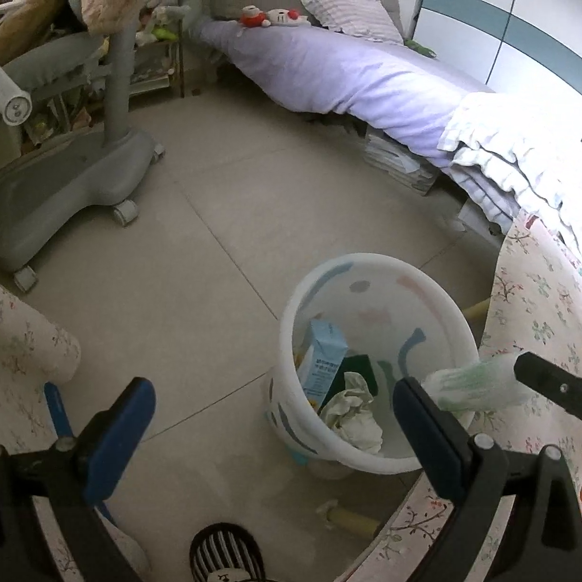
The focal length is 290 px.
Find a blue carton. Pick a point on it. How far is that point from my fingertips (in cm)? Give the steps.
Where the fingertips would meet: pixel (273, 376), depth ≈ 13.1 cm
Blue carton: pixel (324, 353), depth ≈ 26.9 cm
Ahead = object depth - fingertip depth = 26.9 - 13.1 = 13.8 cm
Right of the fingertips ≈ 4.7 cm
Down from the fingertips ≈ 1.5 cm
Distance = √(ahead² + right² + down²) = √(13.8² + 4.7² + 1.5²) = 14.7 cm
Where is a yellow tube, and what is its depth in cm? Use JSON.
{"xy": [347, 517], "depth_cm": 33.4}
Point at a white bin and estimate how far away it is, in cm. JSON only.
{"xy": [381, 260], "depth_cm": 25.5}
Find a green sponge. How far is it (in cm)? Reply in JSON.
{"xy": [358, 367], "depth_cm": 35.0}
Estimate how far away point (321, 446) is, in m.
0.169
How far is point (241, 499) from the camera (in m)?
0.381
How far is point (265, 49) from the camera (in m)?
0.761
